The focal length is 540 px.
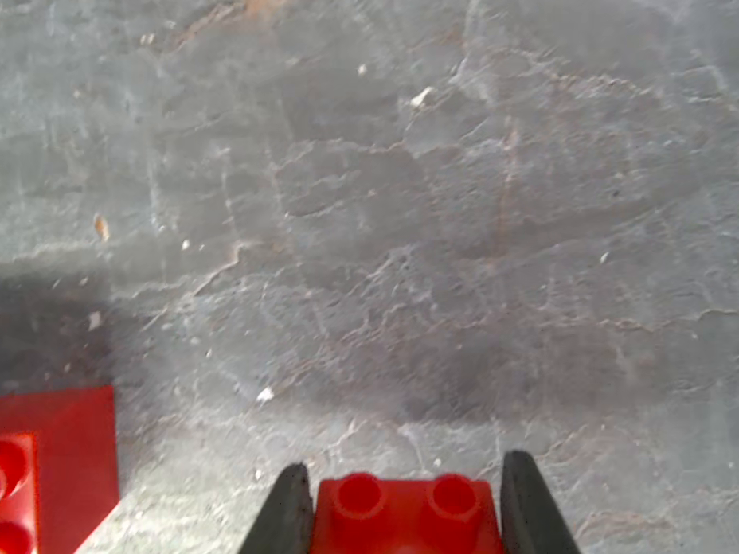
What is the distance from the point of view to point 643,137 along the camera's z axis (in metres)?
0.161

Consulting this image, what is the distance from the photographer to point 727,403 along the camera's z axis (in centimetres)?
16.7

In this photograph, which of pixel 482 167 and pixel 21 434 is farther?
pixel 482 167

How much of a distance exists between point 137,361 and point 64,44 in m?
0.090

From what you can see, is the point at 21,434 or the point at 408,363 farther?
the point at 408,363

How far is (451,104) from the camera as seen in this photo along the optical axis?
0.160 metres

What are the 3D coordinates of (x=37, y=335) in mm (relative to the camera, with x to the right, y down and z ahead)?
(-95, 14, 163)

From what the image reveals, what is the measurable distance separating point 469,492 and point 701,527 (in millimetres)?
125

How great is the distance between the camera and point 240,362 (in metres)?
0.164

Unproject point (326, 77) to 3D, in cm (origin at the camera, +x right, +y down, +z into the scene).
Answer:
(-1.3, -5.8, 15.9)

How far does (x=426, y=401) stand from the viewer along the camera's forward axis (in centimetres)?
16.6

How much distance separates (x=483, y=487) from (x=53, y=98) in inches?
6.05

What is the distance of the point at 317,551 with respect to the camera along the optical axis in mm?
86

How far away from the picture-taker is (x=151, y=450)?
0.166m

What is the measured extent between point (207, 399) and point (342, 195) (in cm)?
6.8

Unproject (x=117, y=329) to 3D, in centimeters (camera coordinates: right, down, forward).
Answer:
(-7.3, 1.3, 16.3)

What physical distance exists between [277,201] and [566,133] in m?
0.092

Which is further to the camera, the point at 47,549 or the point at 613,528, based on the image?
the point at 613,528

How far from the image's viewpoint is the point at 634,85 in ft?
0.526

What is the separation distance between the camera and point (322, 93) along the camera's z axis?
0.522ft

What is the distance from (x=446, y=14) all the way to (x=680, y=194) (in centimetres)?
9.1
